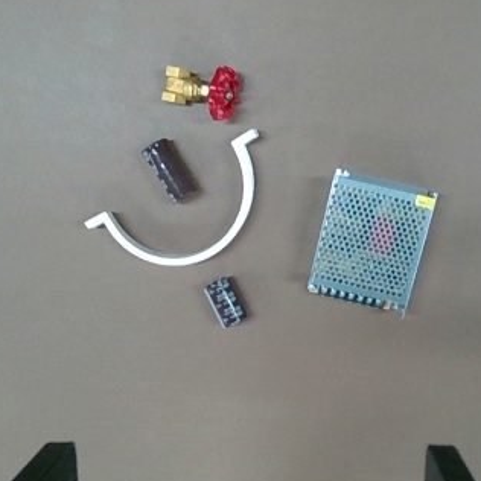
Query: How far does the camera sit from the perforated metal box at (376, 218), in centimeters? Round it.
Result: about 57 cm
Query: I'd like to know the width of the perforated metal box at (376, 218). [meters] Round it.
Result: about 0.10 m
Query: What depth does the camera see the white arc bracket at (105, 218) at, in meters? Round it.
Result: about 0.60 m
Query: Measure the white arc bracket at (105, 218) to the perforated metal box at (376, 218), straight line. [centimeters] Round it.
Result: about 27 cm
